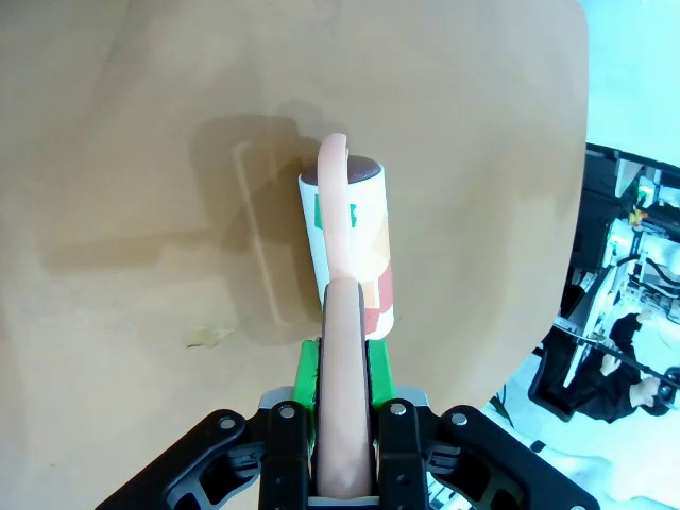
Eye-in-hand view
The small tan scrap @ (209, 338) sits 19.1 cm from the camera.
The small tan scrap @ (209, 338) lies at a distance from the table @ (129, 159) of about 9.9 cm.
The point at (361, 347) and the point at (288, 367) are 11.8 cm apart.
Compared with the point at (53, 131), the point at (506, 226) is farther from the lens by 26.2 cm.
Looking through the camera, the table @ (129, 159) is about 13.7 cm away.
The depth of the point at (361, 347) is 13.1 cm.
